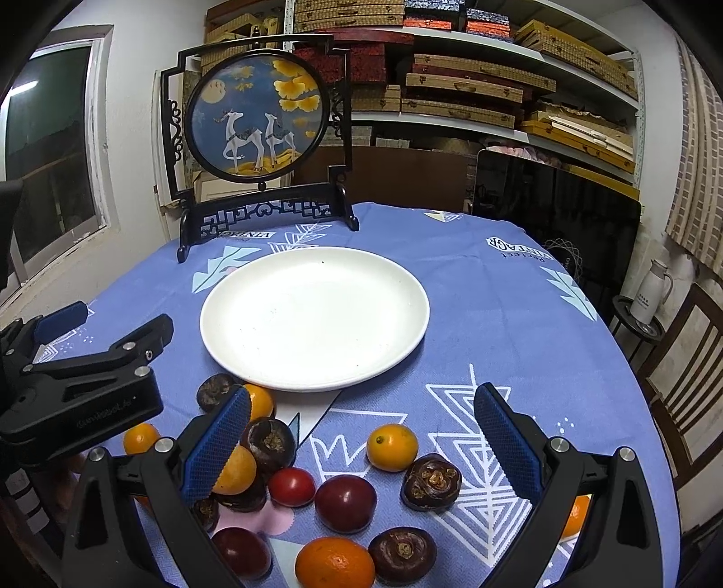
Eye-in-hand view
Measured from the camera, the point at (x=247, y=433) is 16.7 cm away.
A string stretched from the point at (x=555, y=272) to the point at (x=369, y=143) would measure 106.1 cm.
Comparing the point at (x=194, y=137) with the point at (x=369, y=143), the nearer to the camera is the point at (x=194, y=137).
The point at (x=415, y=125) and the point at (x=288, y=266) differ in depth, and the closer of them is the point at (x=288, y=266).
Measured from the camera, the point at (x=555, y=272) is 42.9 cm away.
Relative to the camera, the point at (x=340, y=264) sits at a depth of 39.7 cm.
